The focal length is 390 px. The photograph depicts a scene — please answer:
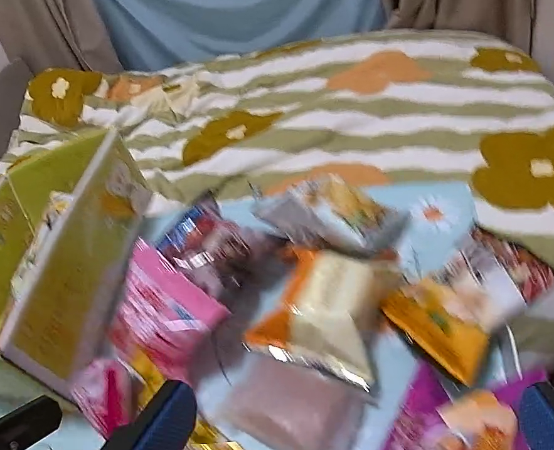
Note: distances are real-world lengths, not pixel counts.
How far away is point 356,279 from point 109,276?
27.9cm

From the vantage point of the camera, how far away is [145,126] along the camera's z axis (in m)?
1.130

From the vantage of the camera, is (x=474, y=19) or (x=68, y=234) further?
(x=474, y=19)

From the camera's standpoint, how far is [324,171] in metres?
0.751

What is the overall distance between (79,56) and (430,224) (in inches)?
64.02

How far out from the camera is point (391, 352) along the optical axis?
0.285m

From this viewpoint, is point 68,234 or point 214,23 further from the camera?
point 214,23

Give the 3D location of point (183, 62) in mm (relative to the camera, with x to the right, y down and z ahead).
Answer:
(-456, -749, 1643)

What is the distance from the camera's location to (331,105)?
0.883 metres

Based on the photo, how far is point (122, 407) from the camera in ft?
0.857

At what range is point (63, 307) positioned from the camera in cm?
32.4

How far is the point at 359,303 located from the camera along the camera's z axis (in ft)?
0.888

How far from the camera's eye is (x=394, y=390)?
0.862 ft

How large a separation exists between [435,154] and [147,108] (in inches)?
34.66

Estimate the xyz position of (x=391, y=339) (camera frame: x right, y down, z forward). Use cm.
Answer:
(9.2, 9.3, 29.3)

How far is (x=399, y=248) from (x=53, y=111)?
51.58 inches

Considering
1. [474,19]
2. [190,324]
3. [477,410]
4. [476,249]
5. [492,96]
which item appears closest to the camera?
[477,410]

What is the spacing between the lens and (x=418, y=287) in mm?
265

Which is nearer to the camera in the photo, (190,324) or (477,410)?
(477,410)

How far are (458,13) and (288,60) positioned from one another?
0.657 m

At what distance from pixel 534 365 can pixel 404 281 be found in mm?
434

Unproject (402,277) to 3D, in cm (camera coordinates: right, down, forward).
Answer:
(11.0, 4.5, 32.4)

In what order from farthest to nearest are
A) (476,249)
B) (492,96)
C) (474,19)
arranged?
(474,19), (492,96), (476,249)
